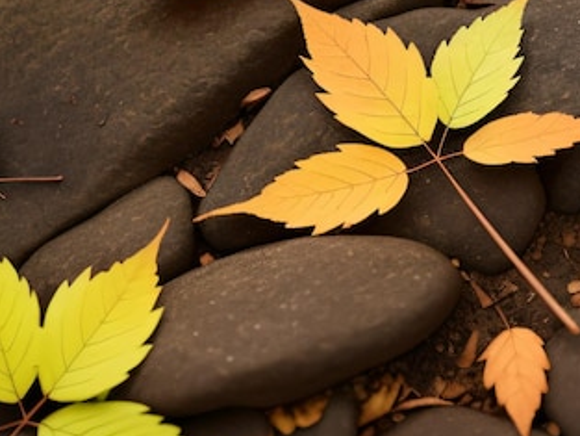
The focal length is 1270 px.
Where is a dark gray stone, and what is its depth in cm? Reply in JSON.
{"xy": [290, 321], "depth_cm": 44.4}
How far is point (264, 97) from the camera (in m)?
0.519
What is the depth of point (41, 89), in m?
0.515
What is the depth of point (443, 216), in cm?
48.0
